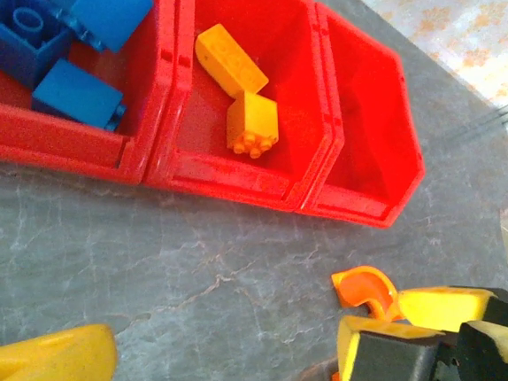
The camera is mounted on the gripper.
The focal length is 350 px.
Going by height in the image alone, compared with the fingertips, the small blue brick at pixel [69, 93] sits higher.
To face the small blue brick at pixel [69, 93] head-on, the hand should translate 12.4 centimetres to the left and 4.7 centimetres up.
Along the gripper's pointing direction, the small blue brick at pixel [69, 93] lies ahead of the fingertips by 13.7 centimetres.
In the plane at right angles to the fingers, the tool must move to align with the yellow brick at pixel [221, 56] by 5.3 centimetres to the left and 6.3 centimetres up.
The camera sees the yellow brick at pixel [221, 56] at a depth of 28.9 centimetres.
